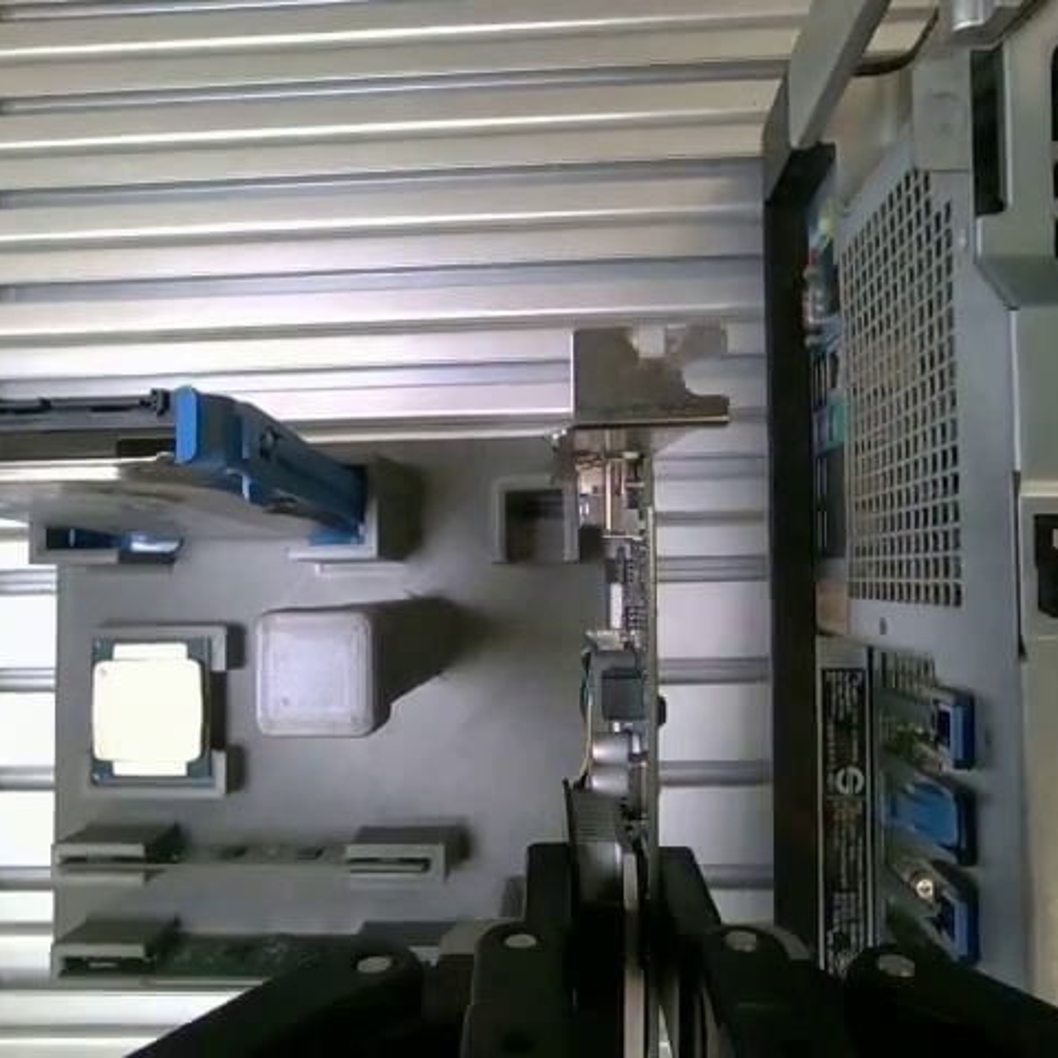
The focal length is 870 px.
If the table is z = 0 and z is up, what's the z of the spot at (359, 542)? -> It's 1.6 inches up.
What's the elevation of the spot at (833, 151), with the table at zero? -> It's 2.4 inches up.
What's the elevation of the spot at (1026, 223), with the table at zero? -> Its height is 6.3 inches.
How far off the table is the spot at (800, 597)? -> It's 0.8 inches up.
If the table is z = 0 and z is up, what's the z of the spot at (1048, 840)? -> It's 6.9 inches up.
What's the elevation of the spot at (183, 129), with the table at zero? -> Its height is 0.0 inches.
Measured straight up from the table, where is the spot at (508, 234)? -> It's 0.0 inches up.
